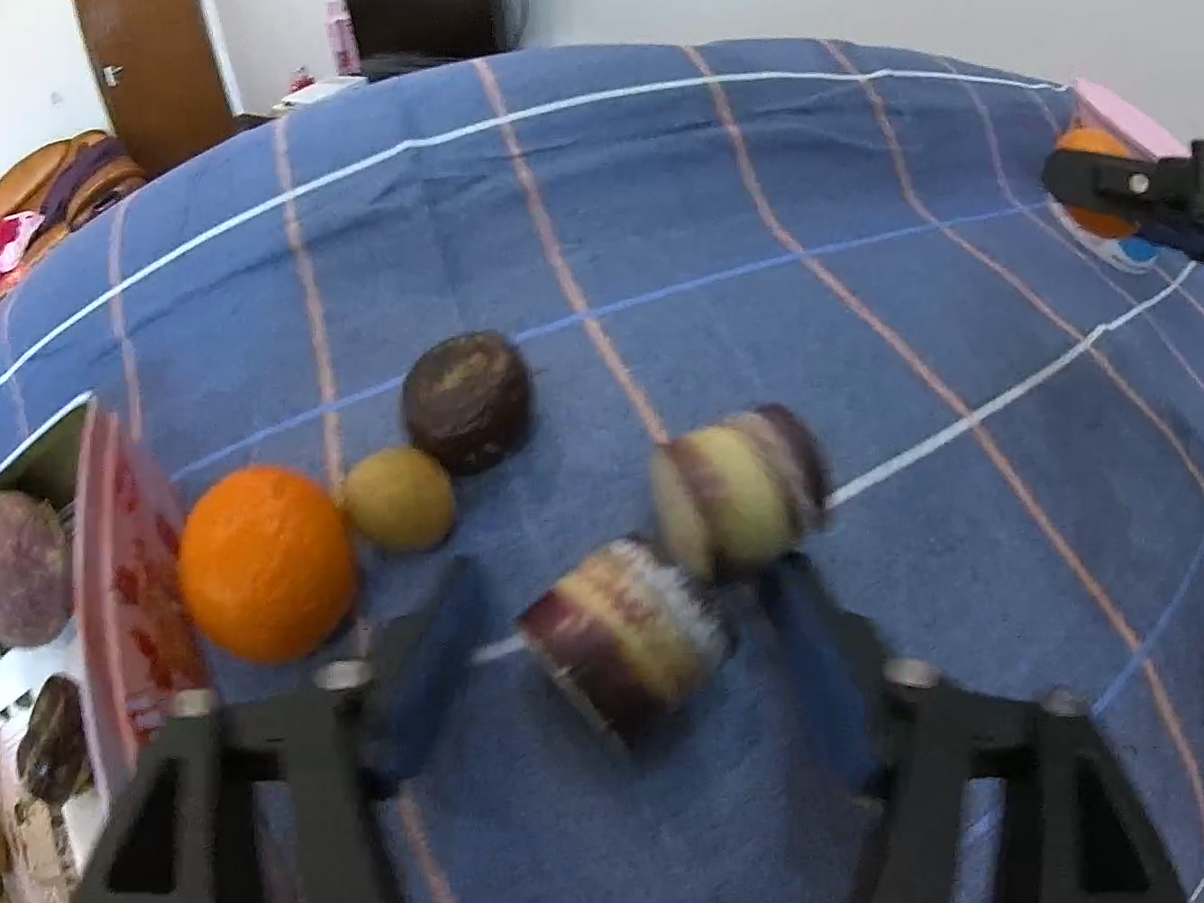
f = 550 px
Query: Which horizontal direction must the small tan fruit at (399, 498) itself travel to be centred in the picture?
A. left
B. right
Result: B
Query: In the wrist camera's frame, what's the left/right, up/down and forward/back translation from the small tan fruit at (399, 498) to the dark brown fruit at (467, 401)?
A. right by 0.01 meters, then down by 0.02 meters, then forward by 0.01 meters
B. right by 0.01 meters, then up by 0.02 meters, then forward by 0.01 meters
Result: B
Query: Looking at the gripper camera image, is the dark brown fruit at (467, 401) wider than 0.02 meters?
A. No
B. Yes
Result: B
